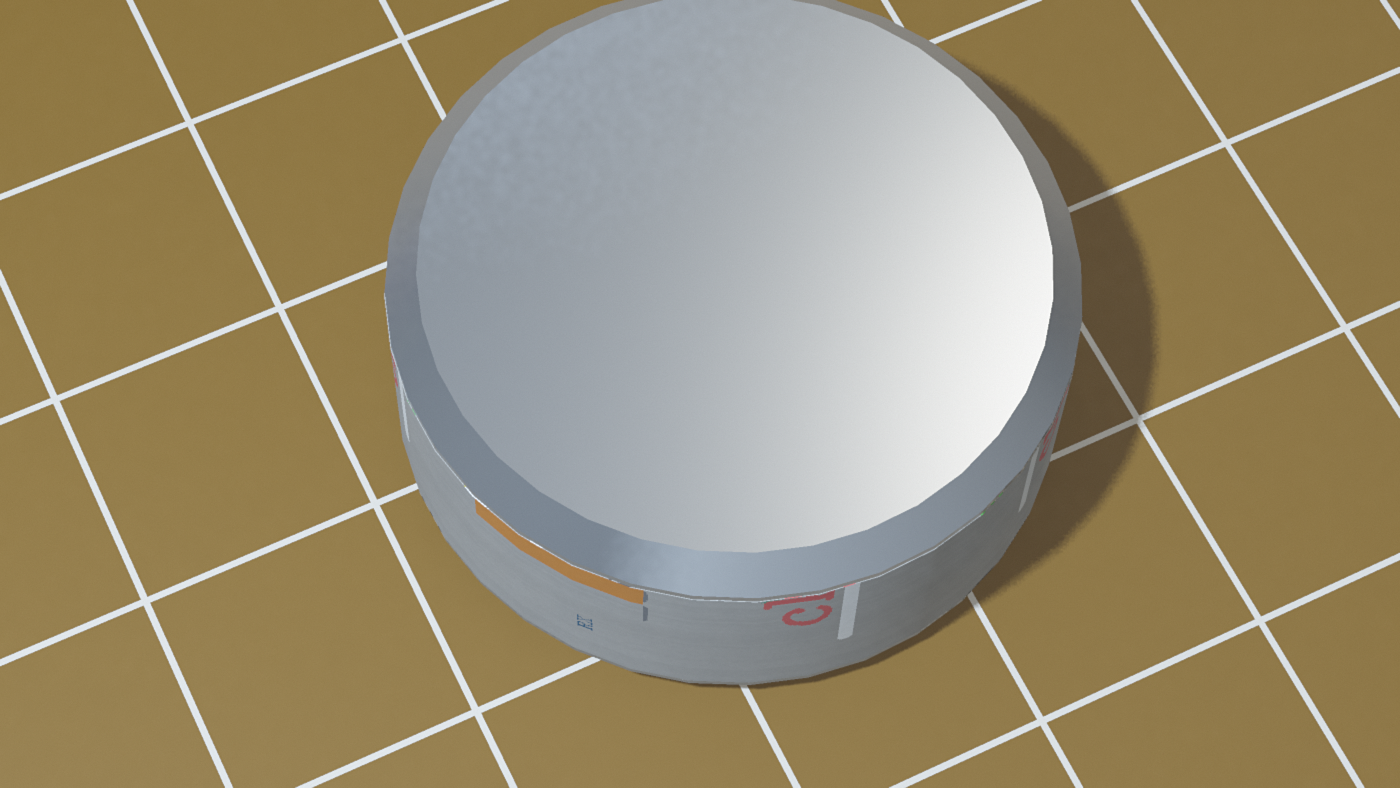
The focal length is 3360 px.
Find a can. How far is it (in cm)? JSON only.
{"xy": [731, 333], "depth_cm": 40.1}
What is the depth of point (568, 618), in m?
0.408
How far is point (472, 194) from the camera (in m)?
0.409
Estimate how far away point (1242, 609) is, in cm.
42.5
